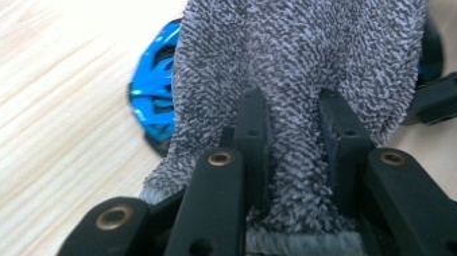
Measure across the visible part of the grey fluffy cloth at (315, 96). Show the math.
Real size ≈ 8.2 cm
Opposite edges: (176, 64), (402, 117)
Size in pixels = √((402 − 176)² + (117 − 64)²) = 232 px
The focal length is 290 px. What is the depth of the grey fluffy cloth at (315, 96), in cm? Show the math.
Depth = focal length × real size / size in pixels = 290 × 8.2 / 232 = 10.2 cm
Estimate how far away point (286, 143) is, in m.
0.089
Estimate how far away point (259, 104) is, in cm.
9.0
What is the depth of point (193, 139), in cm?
9.9
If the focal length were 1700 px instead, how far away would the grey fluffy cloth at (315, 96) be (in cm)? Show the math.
Depth = focal length × real size / size in pixels = 1700 × 8.2 / 232 = 60.1 cm
